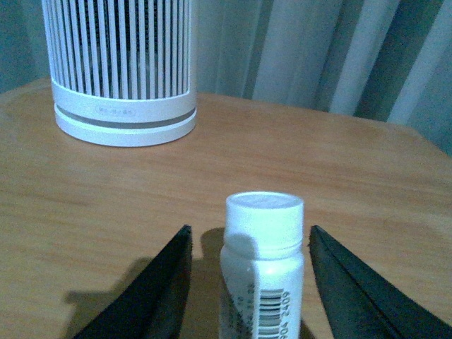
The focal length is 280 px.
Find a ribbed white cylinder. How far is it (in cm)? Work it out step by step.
Position in the image: (119, 70)
Edge pixels: (50, 73), (195, 73)
Size in pixels = 195 − 50 = 145 px
Actual size ≈ 11.4 cm
Depth = focal length × actual size / size in pixels = 280 × 11.4 / 145 = 22.0 cm
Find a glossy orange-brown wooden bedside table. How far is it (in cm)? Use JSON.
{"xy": [352, 176], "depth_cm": 23.9}
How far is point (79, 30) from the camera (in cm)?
19.0
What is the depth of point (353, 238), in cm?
17.2
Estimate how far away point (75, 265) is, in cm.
12.8
